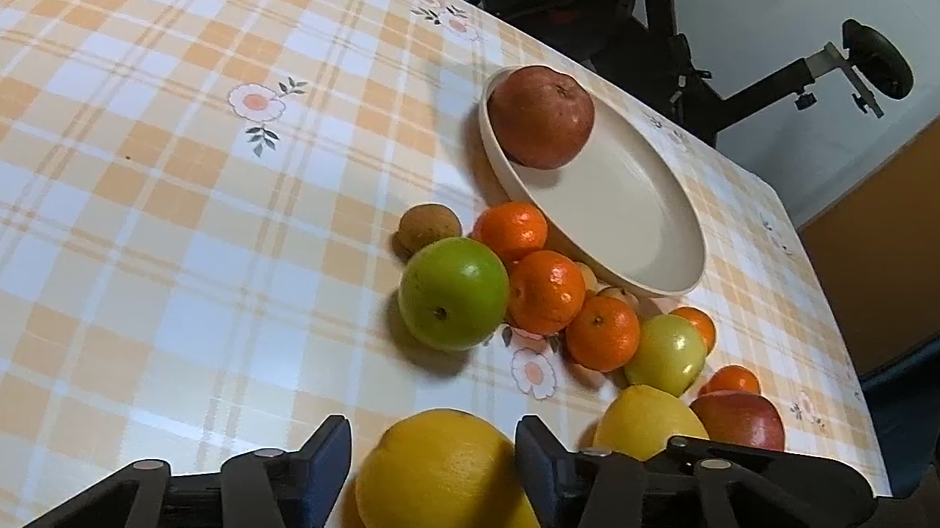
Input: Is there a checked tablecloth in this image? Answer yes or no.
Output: Yes
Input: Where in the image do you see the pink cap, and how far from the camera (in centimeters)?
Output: I can't see the pink cap here.
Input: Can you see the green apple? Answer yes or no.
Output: Yes
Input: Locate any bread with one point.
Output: No bread in view, so I can't say.
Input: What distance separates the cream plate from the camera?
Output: ~37.5 cm
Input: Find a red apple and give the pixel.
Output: (541, 118)
